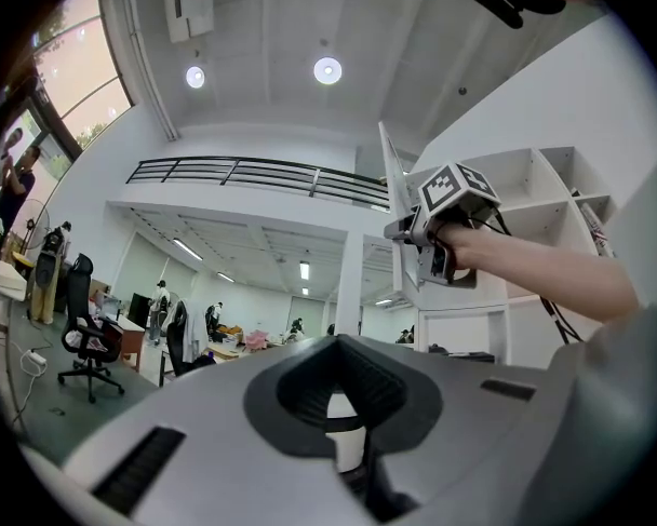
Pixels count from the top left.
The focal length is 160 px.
What's the 3D distance pixel (304, 193) to pixel (362, 220)? Answer in m. A rough figure will do.
Answer: Roughly 1.1m.
How big is the depth gap between pixel (210, 290) and pixel (262, 271)? Answer in m. A rough figure will do.
Answer: 1.5m, approximately.
From this vantage point, how far off is pixel (304, 193)? Answer in m. A rough figure will do.
Answer: Depth: 2.5m.
Give me the range from the camera to pixel (377, 244). Answer in m. A rough figure will do.
Answer: About 2.3m.
How long would a straight line from pixel (212, 285) to pixel (210, 290) be? Answer in m. A rough figure will do.
Answer: Roughly 0.2m in a straight line.
How far is pixel (201, 208) located from pixel (262, 271)? Answer in m. A rough figure will do.
Answer: About 3.3m, straight-line.
Give me the depth of pixel (212, 285). Answer in m. A rough figure will do.
Answer: Maybe 6.6m.
